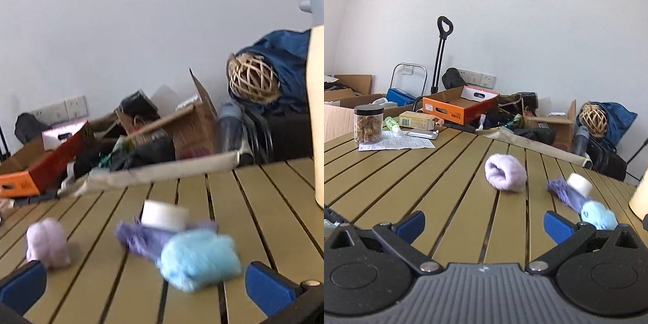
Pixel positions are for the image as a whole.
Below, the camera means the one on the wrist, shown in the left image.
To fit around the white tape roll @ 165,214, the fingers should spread 3.4 cm.
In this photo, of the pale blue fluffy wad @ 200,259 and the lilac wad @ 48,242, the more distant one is the lilac wad.
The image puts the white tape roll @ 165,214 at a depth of 38.8 cm.
